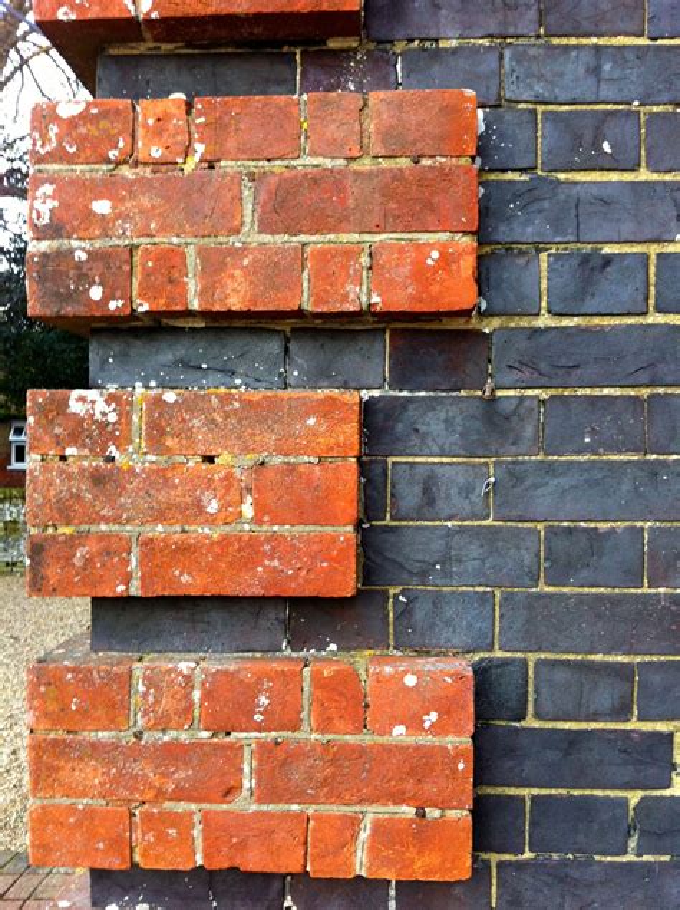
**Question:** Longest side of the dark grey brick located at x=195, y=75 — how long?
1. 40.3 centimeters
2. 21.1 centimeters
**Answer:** 2

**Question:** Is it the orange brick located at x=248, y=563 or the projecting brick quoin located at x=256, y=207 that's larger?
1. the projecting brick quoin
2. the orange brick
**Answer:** 1

